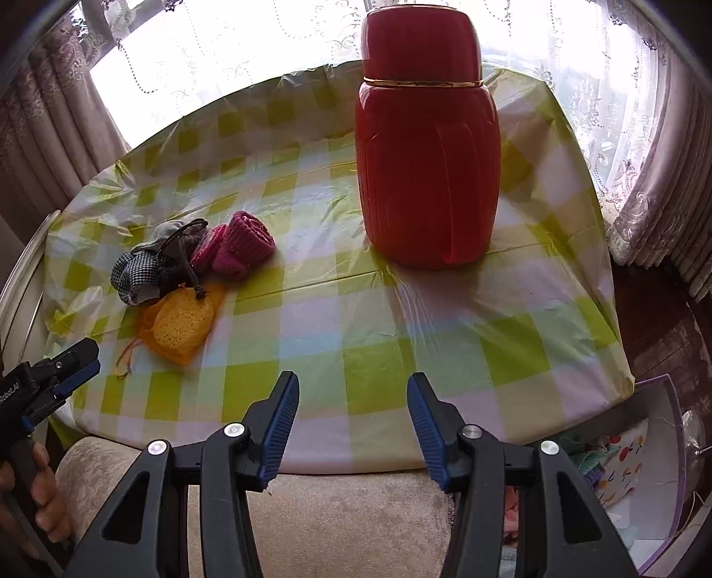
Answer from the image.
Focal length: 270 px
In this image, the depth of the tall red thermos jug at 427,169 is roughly 16.9 centimetres.
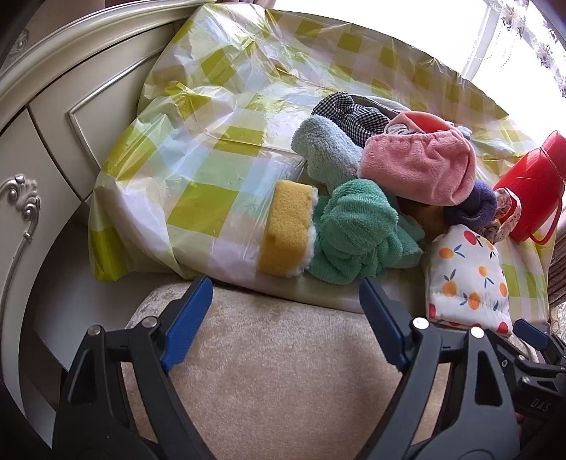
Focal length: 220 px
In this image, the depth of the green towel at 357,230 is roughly 13.4 centimetres.
